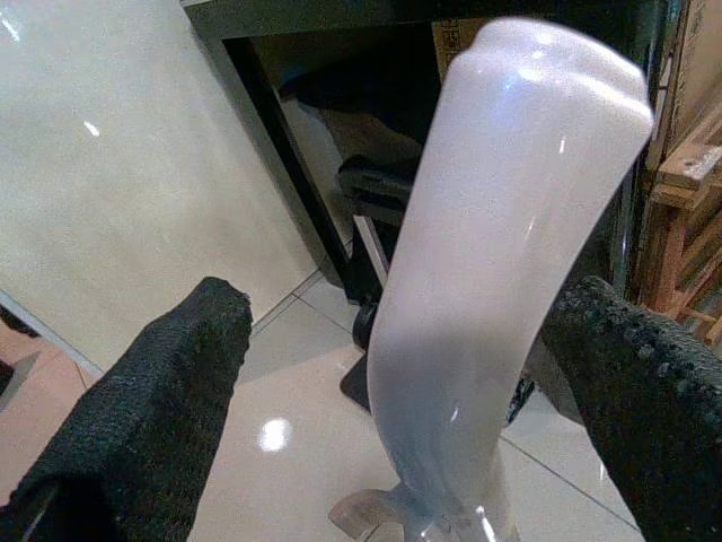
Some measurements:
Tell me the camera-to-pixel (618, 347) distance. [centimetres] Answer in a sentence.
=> Pixel (618, 347) lies at roughly 7.6 centimetres from the camera.
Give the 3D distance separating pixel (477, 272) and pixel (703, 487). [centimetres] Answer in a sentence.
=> Taking depth into account, pixel (477, 272) and pixel (703, 487) are 4.1 centimetres apart.
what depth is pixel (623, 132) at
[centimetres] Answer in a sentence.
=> From where the picture was taken, pixel (623, 132) is about 6.9 centimetres away.
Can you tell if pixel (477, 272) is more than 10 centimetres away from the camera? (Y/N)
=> N
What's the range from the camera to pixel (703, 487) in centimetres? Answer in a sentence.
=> From where the picture was taken, pixel (703, 487) is about 6.1 centimetres away.
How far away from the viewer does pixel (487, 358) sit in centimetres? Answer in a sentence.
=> Pixel (487, 358) has a depth from the camera of 8.1 centimetres.
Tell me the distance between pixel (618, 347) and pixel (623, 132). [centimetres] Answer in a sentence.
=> A string stretched from pixel (618, 347) to pixel (623, 132) would measure 3.5 centimetres.
